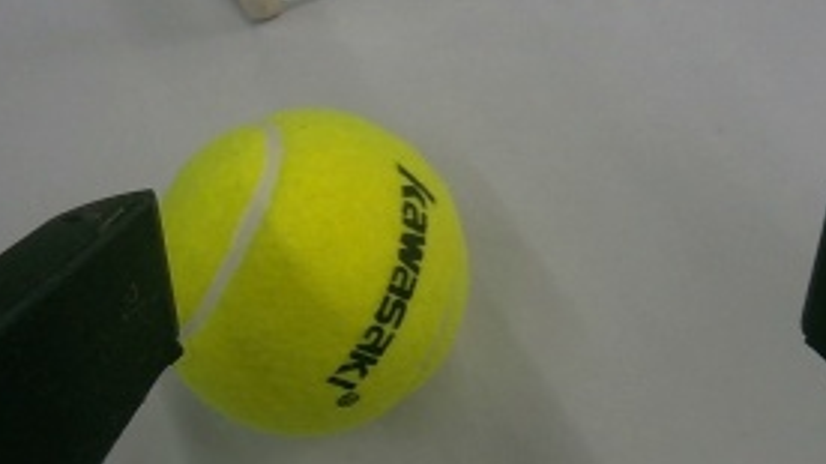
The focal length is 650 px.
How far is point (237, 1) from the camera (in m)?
0.227
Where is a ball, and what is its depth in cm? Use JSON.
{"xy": [318, 270], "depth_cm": 11.2}
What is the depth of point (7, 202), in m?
0.186
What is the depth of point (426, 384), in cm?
16.3
